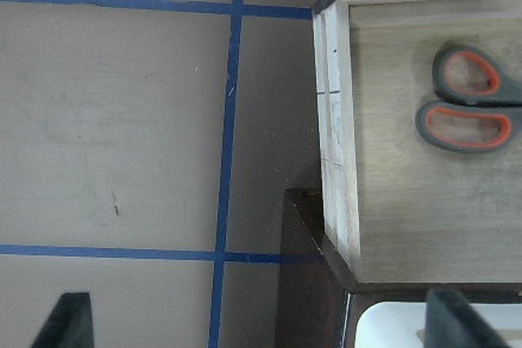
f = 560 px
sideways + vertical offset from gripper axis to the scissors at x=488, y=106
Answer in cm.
Right: 18.0 centimeters, up: 2.7 centimeters.

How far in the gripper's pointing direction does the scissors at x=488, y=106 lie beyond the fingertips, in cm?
About 26.3 centimeters.

